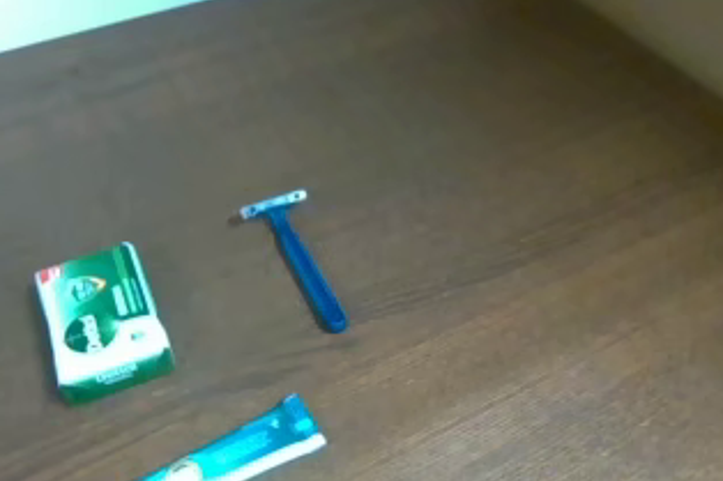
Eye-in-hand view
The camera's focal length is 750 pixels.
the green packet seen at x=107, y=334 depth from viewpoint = 0.399 m
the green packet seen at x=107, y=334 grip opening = 0.055 m
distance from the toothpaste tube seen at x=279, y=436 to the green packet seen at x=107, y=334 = 0.110 m
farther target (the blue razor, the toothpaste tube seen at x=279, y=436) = the blue razor
